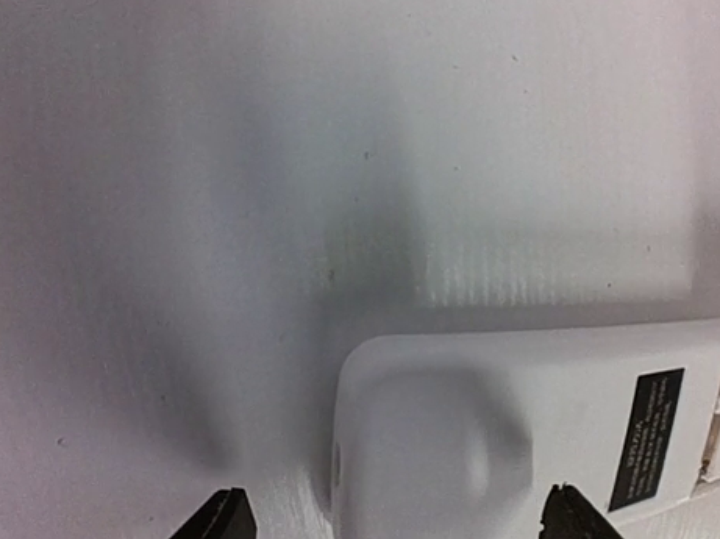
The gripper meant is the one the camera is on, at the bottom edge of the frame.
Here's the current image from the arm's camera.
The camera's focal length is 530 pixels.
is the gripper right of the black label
No
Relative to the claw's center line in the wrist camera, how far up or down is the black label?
0.006 metres up in the tool frame.
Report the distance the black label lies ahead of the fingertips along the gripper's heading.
Approximately 0.024 metres.
